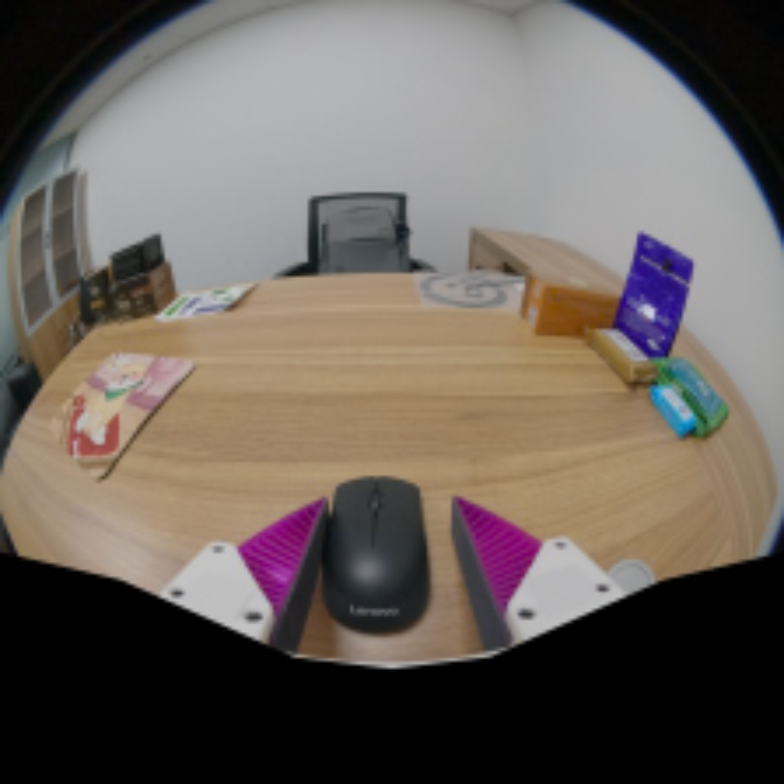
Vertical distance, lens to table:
7.6 inches
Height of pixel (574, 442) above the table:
0.0 inches
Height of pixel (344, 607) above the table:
1.4 inches
